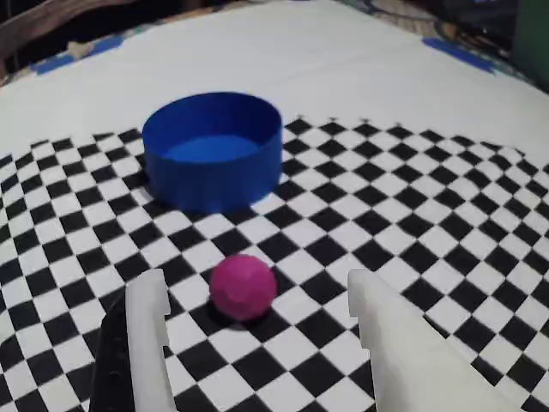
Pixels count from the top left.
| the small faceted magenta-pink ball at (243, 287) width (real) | 3.2 centimeters. |
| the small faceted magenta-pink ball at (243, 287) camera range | 22.0 centimeters. |
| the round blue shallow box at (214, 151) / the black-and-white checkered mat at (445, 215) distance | 18.1 centimeters. |
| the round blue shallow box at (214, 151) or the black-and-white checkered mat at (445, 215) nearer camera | The black-and-white checkered mat. |
